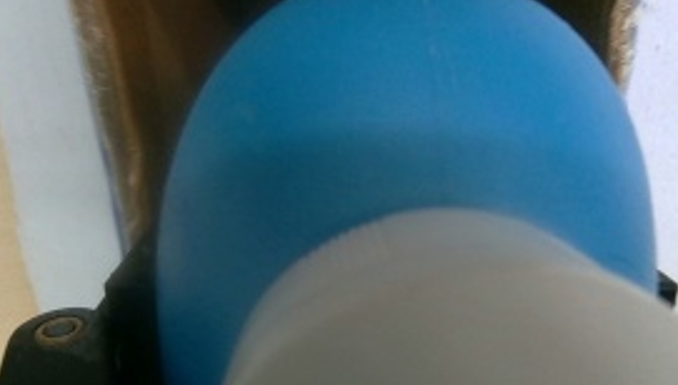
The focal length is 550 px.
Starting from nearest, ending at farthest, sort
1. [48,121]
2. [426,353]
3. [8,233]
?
1. [426,353]
2. [48,121]
3. [8,233]

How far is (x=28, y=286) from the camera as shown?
12.32 inches

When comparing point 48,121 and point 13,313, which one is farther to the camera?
point 13,313

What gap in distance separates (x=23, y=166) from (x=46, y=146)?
18mm

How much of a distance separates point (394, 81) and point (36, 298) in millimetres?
306

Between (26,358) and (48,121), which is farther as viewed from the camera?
(48,121)

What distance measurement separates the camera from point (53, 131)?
0.896 ft

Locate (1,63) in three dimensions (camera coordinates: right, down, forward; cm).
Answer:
(-17.0, -6.5, 26.4)

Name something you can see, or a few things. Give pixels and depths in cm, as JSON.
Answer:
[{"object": "blue bottle", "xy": [404, 161], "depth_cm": 7.8}]

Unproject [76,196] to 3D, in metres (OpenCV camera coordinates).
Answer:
(-0.140, 0.002, 0.281)

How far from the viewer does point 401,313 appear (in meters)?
0.061

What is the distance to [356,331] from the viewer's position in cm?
6.0

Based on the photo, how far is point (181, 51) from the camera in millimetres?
144

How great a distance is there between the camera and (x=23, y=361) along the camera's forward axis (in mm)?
76

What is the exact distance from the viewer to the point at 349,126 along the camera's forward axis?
0.260 feet

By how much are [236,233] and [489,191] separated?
0.122ft

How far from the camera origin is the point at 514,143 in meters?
0.081
